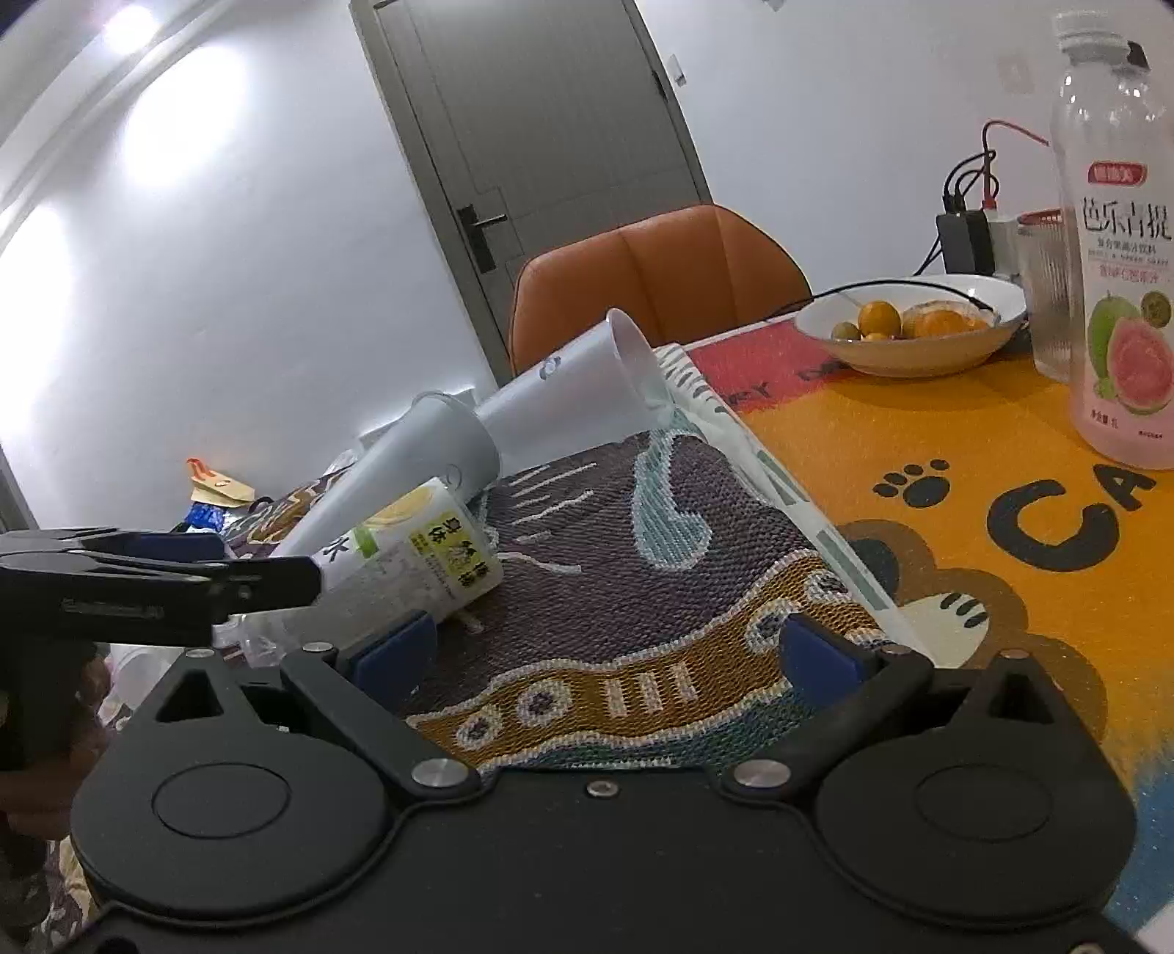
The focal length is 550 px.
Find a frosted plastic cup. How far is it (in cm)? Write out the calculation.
Position in the image: (596, 392)
Opposite edges: (554, 353), (591, 448)
Apparent size = √((591 - 554)² + (448 - 353)²) = 102 px
True size ≈ 6.8 cm
Depth = focal length × true size / apparent size = 550 × 6.8 / 102 = 36.7 cm
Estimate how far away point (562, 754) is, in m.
0.157
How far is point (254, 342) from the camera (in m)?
1.579
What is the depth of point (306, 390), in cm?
167.5
